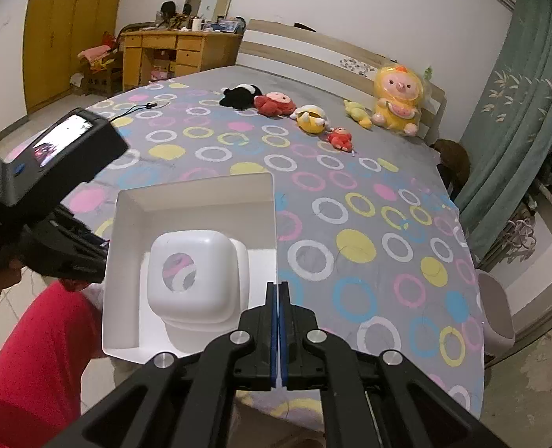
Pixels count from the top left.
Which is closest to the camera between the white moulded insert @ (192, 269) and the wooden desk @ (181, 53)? white moulded insert
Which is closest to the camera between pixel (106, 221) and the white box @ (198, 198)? white box @ (198, 198)
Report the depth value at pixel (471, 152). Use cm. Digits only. 126.2
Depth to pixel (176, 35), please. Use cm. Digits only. 144.3
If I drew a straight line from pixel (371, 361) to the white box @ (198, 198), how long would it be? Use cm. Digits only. 14.2
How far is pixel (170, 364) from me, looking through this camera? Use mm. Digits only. 60
